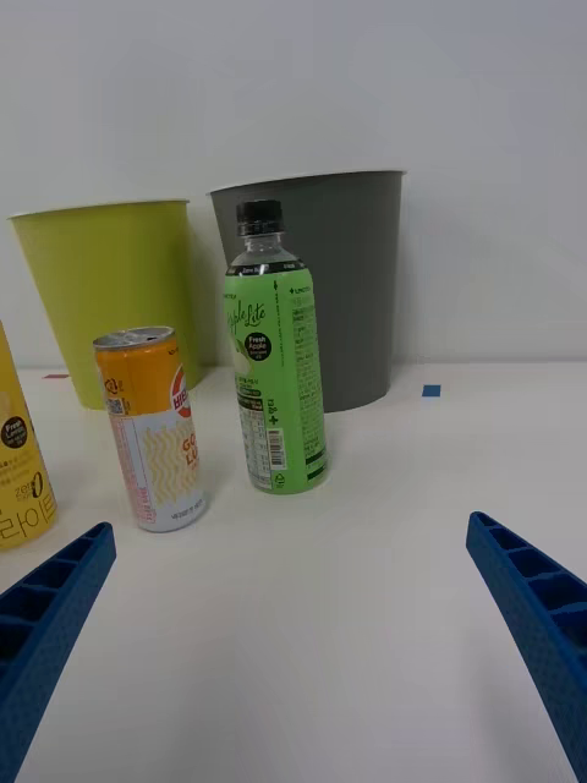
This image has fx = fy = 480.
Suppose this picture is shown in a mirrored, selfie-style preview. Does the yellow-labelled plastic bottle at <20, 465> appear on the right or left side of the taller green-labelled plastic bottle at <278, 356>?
right

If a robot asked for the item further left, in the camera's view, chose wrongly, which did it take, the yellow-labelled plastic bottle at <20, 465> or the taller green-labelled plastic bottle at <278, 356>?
the taller green-labelled plastic bottle

